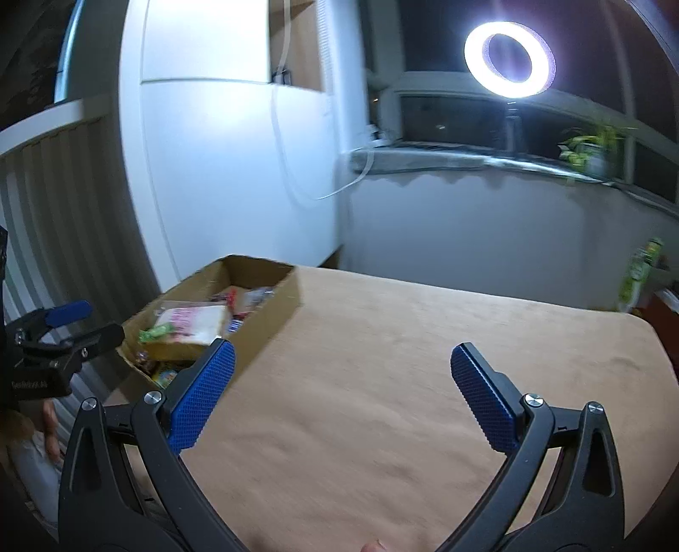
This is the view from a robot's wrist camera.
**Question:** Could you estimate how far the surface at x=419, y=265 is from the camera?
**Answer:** About 84.6 centimetres

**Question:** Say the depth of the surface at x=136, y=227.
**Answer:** About 28.3 centimetres

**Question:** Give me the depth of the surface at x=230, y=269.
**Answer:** About 44.5 centimetres

